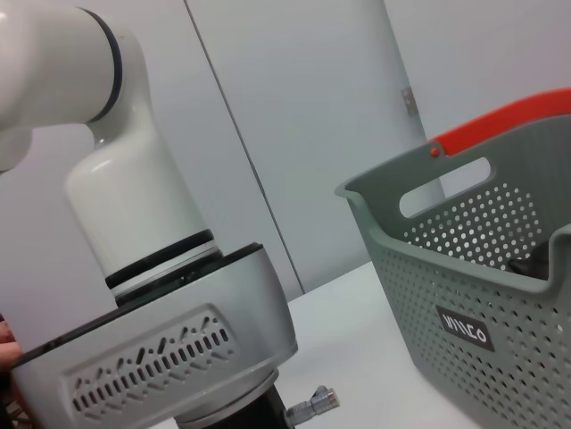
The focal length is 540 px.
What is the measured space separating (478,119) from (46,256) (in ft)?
1.860

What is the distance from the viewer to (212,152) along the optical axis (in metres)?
0.762

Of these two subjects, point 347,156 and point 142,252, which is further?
point 347,156

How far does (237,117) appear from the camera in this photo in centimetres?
76.1

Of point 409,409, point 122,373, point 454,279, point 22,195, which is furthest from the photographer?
point 22,195

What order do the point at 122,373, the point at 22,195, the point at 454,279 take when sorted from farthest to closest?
the point at 22,195
the point at 454,279
the point at 122,373

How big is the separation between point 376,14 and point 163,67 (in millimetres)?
311

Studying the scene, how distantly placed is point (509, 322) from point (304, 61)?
0.545 metres

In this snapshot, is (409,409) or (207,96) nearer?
(409,409)

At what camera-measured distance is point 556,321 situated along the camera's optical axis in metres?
0.278

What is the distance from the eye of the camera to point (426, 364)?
0.467 metres

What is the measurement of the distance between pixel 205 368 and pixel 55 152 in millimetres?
549

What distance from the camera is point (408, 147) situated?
0.835 m

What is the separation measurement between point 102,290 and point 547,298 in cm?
62.2

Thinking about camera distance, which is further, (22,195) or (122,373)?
(22,195)

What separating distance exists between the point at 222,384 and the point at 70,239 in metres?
0.548

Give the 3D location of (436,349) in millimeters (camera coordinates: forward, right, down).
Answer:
(428, 115, 103)

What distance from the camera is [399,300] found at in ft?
1.518

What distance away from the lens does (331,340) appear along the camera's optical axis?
0.637 m

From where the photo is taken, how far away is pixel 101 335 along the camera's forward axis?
249mm

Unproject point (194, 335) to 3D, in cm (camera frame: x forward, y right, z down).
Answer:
(25.3, -4.5, 5.5)

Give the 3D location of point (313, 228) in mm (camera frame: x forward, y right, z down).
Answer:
(822, 35, 16)

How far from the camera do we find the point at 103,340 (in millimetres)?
249
